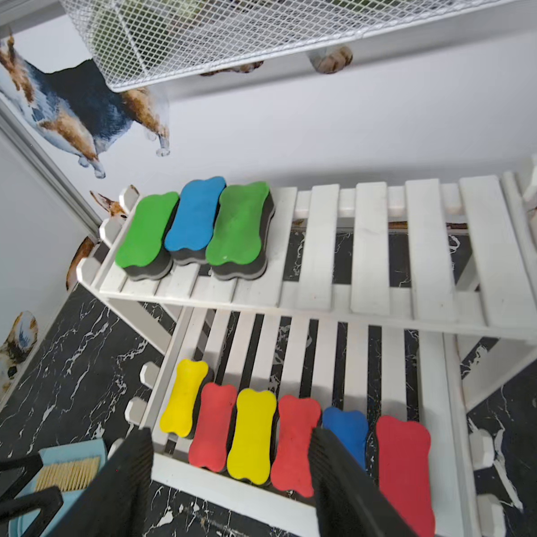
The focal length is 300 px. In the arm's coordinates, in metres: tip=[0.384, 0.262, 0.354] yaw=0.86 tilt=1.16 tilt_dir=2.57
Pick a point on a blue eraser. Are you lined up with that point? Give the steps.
Blue eraser: pixel (189, 236)
Spot straight below the gripper: (321, 507)
Error right in the picture: about -0.045 m
Error up in the picture: about 0.134 m
Picture right, in the arm's axes = (cos(yaw), sin(yaw)) = (cos(0.86), sin(0.86)) = (0.652, 0.758)
Picture up, in the arm's axes = (-sin(yaw), cos(yaw)) = (-0.758, 0.652)
Move = error right * picture right + error up * picture up = -0.045 * (0.652, 0.758) + 0.134 * (-0.758, 0.652) = (-0.131, 0.053) m
New position = tip + move = (0.384, 0.262) + (-0.131, 0.053) = (0.253, 0.315) m
Distance to move = sqrt((-0.131)^2 + 0.053^2) = 0.141 m
Lined up (within 0.02 m)? 0.141 >= 0.02, so no
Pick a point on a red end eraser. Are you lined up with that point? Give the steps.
Red end eraser: pixel (299, 411)
Spot straight below the gripper: (321, 507)
Error right in the picture: about 0.003 m
Error up in the picture: about 0.058 m
Picture right, in the arm's axes = (cos(yaw), sin(yaw)) = (cos(0.86), sin(0.86)) = (0.652, 0.758)
Picture up, in the arm's axes = (-sin(yaw), cos(yaw)) = (-0.758, 0.652)
Move = error right * picture right + error up * picture up = 0.003 * (0.652, 0.758) + 0.058 * (-0.758, 0.652) = (-0.042, 0.040) m
New position = tip + move = (0.384, 0.262) + (-0.042, 0.040) = (0.342, 0.302) m
Distance to move = sqrt((-0.042)^2 + 0.040^2) = 0.058 m
Lined up (within 0.02 m)? 0.058 >= 0.02, so no
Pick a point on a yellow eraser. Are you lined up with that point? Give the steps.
Yellow eraser: pixel (249, 461)
Spot straight below the gripper: (321, 507)
Error right in the picture: about -0.045 m
Error up in the picture: about 0.023 m
Picture right, in the arm's axes = (cos(yaw), sin(yaw)) = (cos(0.86), sin(0.86)) = (0.652, 0.758)
Picture up, in the arm's axes = (-sin(yaw), cos(yaw)) = (-0.758, 0.652)
Move = error right * picture right + error up * picture up = -0.045 * (0.652, 0.758) + 0.023 * (-0.758, 0.652) = (-0.047, -0.019) m
New position = tip + move = (0.384, 0.262) + (-0.047, -0.019) = (0.337, 0.243) m
Distance to move = sqrt((-0.047)^2 + (-0.019)^2) = 0.051 m
Lined up (within 0.02 m)? 0.051 >= 0.02, so no
